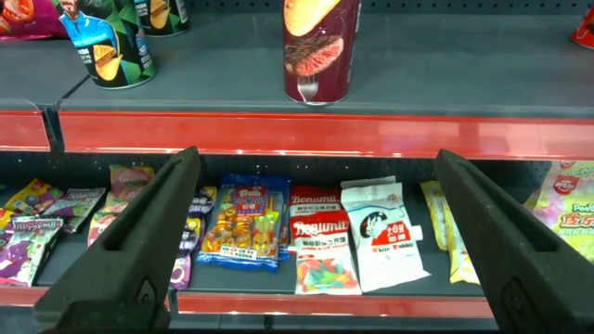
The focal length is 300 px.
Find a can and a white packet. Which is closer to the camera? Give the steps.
Can: pixel (320, 21), depth: about 23.4 cm
White packet: pixel (391, 263), depth: about 59.6 cm
Comparison: 23.4 < 59.6
Answer: can
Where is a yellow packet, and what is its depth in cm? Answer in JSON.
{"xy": [432, 188], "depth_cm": 74.2}
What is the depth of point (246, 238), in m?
0.619
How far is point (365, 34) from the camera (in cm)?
41.8
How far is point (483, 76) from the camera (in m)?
0.328
